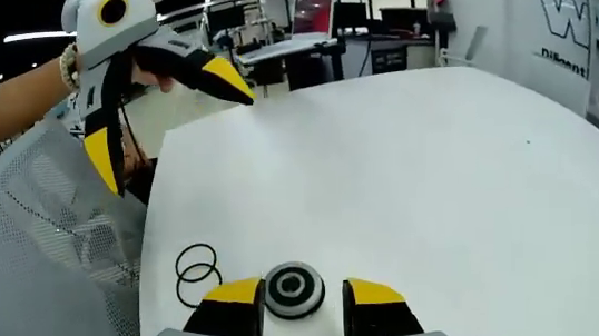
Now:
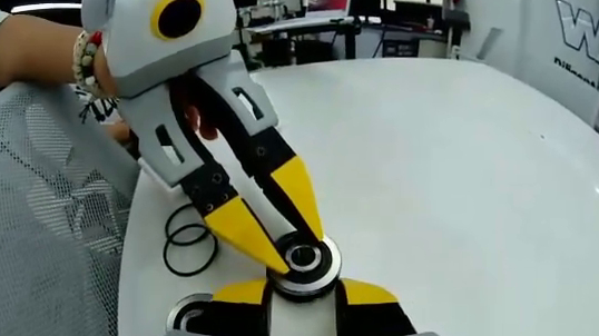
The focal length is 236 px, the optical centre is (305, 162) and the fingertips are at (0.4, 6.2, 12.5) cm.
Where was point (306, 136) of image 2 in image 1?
[300, 160]
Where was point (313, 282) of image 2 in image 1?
[300, 304]
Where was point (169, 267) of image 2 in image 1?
[182, 301]
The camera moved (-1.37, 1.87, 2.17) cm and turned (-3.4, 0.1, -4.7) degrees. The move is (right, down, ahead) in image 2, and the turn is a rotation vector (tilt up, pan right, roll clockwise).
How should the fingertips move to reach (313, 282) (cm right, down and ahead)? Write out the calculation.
In image 1: (300, 304)
Lens distortion: too large to triangulate
Depth by eye: about 11.2 cm
Right of the camera: about 0.5 cm
Down from the camera: about 6.3 cm
From the fingertips = (right, down, depth) - fingertips = (0.5, 6.3, 11.2) - (0.4, 6.2, 12.5) = (0.1, 0.1, -1.3) cm
Would the fingertips close on that exact spot? yes
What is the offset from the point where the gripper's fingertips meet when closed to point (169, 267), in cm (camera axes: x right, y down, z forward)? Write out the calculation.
In image 1: (182, 301)
Lens distortion: too large to triangulate
Depth by eye: about 13.3 cm
Right of the camera: about -9.4 cm
Down from the camera: about 7.3 cm
From the fingertips = (right, down, depth) - fingertips = (-9.4, 7.3, 13.3) - (0.4, 6.2, 12.5) = (-9.8, 1.1, 0.8) cm
Would the fingertips close on that exact spot? no
